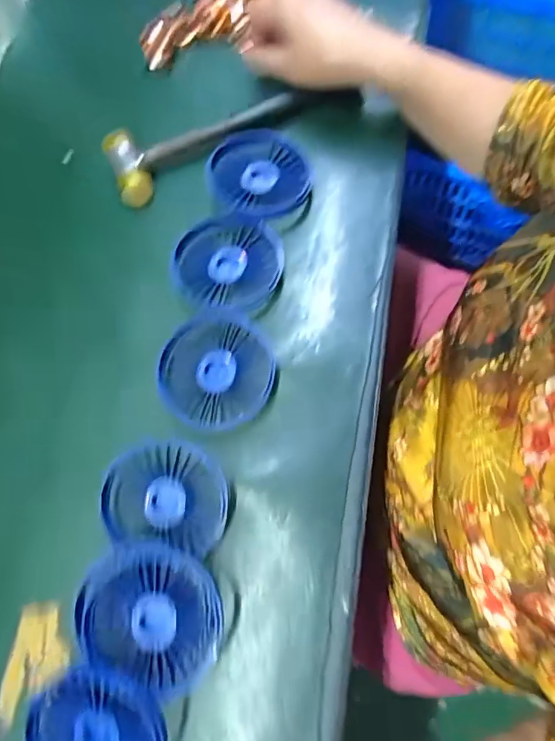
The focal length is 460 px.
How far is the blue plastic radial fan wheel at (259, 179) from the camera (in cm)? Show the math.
Edge pixels: (207, 174), (310, 174)
True size ≈ 9.0 cm
Size in pixels = 310 - 207 = 103 px
Depth = focal length · true size / size in pixels = 460 · 9.0 / 103 = 40.2 cm
